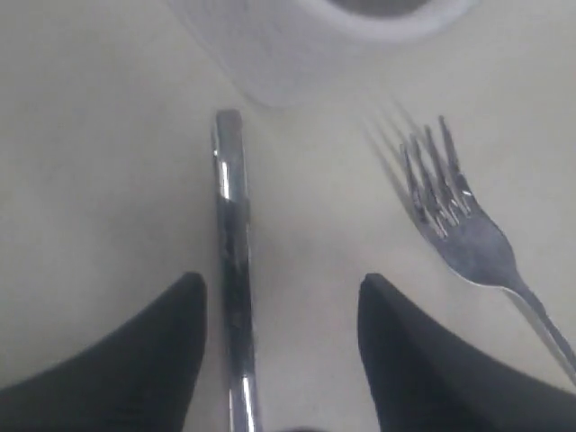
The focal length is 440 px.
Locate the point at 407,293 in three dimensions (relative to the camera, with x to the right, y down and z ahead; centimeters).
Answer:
(5.3, 4.3, 19.6)

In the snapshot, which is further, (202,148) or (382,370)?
(202,148)

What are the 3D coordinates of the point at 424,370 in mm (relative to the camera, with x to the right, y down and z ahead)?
(23, 29, 74)

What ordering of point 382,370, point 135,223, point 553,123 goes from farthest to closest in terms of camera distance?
point 553,123 → point 135,223 → point 382,370

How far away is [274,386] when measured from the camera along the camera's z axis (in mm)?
182

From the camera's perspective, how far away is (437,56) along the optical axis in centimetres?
21.0

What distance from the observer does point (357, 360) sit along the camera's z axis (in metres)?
0.19

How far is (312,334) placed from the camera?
187mm

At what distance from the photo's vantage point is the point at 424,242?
0.657ft

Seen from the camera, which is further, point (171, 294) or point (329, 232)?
point (329, 232)

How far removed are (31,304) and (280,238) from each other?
0.321 ft

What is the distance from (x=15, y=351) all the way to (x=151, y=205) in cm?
7.2

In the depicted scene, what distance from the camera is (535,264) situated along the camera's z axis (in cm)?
21.0

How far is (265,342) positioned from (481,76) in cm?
15.9

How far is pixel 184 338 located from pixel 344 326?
10.7 centimetres

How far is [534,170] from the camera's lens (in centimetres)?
21.4

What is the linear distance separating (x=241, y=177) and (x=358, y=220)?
0.179 feet

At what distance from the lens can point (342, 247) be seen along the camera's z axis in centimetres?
19.3

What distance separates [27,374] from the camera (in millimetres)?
165

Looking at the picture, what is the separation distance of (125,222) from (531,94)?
19.7 cm

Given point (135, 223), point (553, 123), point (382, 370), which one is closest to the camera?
point (382, 370)

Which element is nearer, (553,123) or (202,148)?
(202,148)

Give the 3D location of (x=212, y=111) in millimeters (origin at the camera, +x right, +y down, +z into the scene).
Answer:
(-31, -36, 188)
